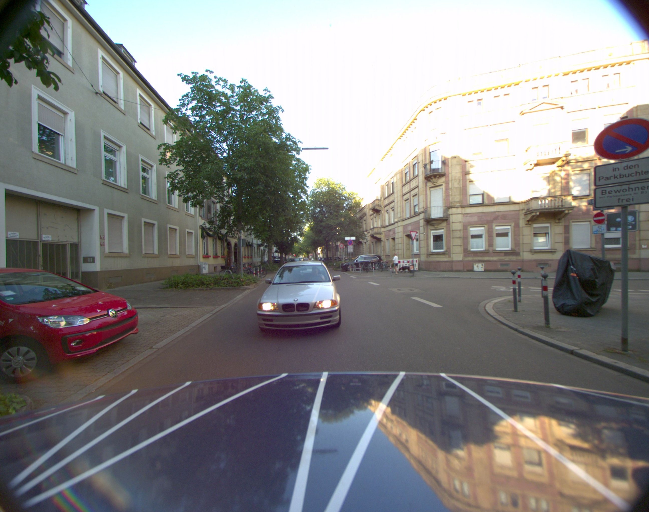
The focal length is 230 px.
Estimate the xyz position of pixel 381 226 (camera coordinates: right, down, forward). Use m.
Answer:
(7.23, -4.18, 29.37)

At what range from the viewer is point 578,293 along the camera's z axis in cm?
515

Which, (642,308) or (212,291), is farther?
(212,291)

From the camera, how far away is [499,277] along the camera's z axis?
50.5 feet

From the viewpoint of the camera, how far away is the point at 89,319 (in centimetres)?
351

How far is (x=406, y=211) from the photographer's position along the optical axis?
23.3 m

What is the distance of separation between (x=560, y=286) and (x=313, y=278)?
239 inches

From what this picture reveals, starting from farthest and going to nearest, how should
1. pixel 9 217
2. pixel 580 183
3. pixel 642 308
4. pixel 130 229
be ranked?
pixel 580 183 → pixel 130 229 → pixel 9 217 → pixel 642 308

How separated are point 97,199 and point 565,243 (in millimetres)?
27790

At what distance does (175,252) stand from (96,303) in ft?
48.1

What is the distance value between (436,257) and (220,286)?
628 inches

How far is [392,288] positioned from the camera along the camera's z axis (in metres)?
11.0

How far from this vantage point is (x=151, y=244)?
1432cm

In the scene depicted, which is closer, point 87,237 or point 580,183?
point 87,237

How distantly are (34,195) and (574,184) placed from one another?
28.7m

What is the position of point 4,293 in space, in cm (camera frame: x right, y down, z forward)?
(-558, 61, 396)

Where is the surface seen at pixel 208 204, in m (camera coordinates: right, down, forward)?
(-11.59, -5.32, 22.61)

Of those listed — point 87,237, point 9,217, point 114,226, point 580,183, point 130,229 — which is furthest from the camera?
point 580,183

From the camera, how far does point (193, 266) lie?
19.3 meters

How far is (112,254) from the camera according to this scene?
11.3 m

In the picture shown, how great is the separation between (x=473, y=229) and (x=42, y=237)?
2404 cm

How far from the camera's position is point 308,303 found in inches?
174

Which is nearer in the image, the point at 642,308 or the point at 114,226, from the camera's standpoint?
the point at 642,308
